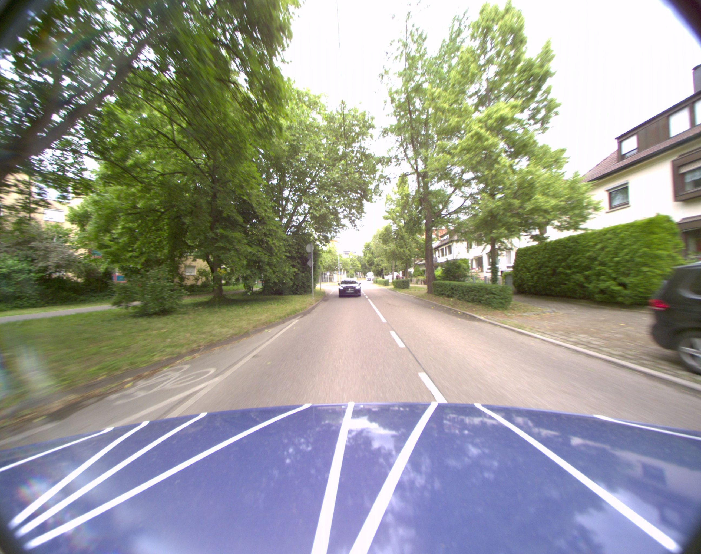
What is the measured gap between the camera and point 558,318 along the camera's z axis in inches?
322

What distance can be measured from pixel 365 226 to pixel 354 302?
11.0 m

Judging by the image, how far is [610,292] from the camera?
874cm

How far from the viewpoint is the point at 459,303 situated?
12.2m

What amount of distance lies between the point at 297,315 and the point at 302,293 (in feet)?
31.2

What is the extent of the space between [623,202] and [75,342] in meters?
23.8

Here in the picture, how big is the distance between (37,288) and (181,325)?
15702 millimetres

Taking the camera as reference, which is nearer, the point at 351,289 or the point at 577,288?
the point at 577,288

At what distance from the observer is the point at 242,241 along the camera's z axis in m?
11.4

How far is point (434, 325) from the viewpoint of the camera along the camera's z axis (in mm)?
8095

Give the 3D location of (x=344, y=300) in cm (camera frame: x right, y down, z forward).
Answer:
(-53, 151, 1812)

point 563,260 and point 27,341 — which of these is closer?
point 27,341

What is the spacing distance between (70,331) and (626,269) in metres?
17.7

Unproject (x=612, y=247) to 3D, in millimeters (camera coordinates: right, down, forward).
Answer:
(9482, -1189, 8953)

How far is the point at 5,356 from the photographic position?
16.4 ft

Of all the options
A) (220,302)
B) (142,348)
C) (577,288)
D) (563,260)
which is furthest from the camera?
(220,302)

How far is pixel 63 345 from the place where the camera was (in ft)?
18.9

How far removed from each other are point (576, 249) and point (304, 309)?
12224 millimetres

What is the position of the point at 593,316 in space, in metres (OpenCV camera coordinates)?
(7.94, 1.21, 8.10)

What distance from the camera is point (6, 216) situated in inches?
275

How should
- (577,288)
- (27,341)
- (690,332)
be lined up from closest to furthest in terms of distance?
1. (690,332)
2. (27,341)
3. (577,288)

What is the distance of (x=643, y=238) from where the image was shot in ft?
26.0

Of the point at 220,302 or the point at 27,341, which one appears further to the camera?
the point at 220,302
